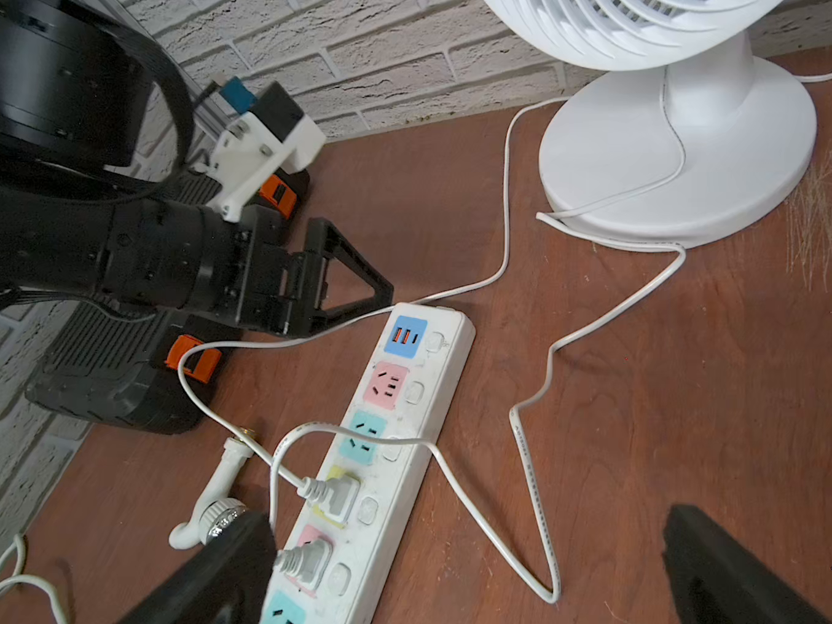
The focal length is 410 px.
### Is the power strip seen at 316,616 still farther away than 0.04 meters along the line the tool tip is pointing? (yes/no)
yes

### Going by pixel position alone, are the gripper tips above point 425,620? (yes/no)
Yes.

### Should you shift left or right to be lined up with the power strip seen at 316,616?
Left, I think.

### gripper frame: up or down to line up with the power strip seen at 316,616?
Go down.

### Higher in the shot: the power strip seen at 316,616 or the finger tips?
The finger tips are higher in the shot.

